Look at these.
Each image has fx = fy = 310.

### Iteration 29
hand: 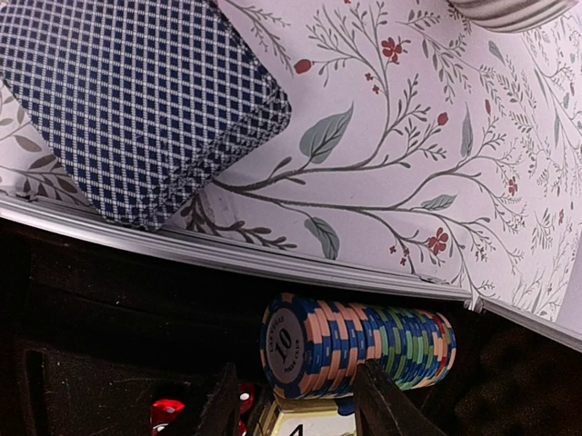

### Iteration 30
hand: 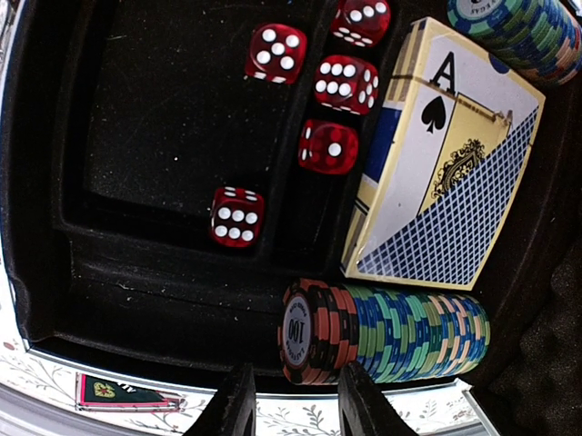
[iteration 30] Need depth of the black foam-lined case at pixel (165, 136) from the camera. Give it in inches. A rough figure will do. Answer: 4 in
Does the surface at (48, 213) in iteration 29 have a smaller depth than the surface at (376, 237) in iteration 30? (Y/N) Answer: Y

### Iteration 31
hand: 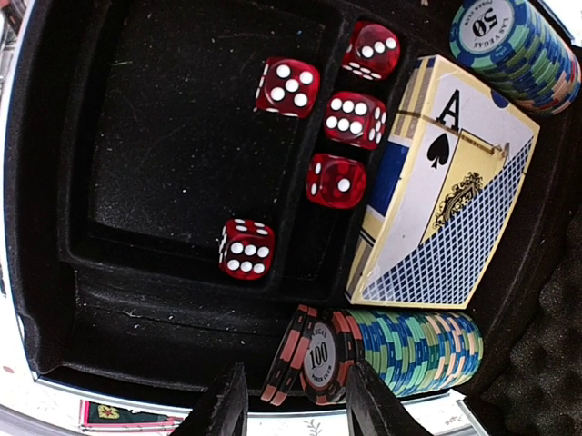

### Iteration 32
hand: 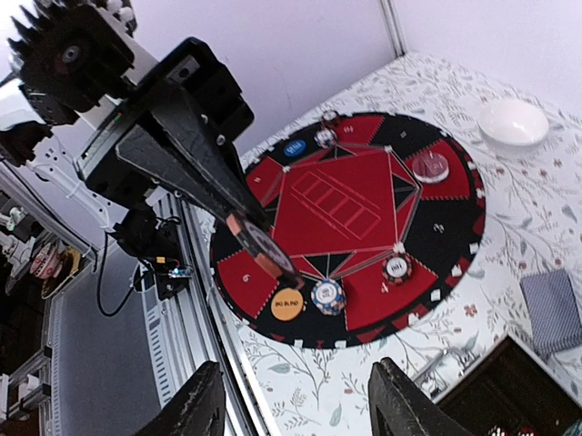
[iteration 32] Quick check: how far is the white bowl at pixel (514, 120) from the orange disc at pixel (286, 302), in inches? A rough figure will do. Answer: 18 in
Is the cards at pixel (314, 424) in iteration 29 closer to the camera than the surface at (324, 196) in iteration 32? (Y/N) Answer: Y
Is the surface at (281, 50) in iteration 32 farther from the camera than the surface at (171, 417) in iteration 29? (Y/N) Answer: Y
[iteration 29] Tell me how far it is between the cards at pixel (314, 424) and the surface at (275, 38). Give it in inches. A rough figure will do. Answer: 6 in
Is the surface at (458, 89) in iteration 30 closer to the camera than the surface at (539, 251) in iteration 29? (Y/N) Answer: Y
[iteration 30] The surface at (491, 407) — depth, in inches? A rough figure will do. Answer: 4 in
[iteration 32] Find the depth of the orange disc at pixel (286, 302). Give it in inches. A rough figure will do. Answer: 17 in
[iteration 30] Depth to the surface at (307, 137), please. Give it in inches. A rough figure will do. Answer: 4 in
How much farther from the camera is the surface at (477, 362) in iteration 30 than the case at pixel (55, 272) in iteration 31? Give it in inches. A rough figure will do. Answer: 1 in
